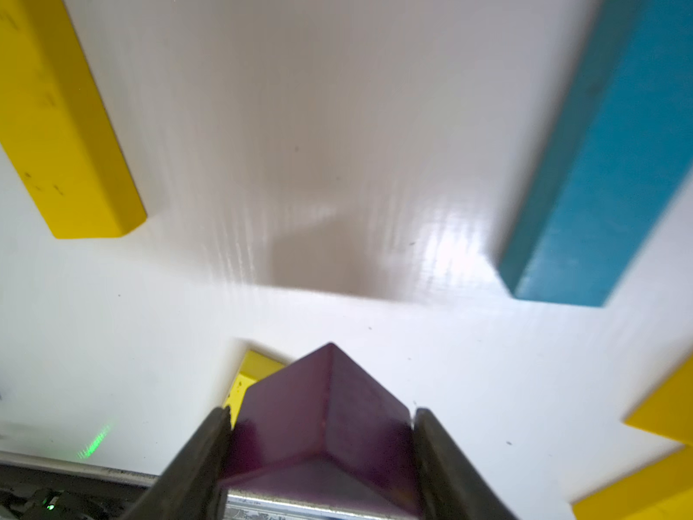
estimated depth of point [72, 30] ... 7.8 centimeters
dist point [3, 67] to point [266, 269] ... 9.3 centimeters
more distant of point [266, 269] / point [36, 318] ... point [36, 318]
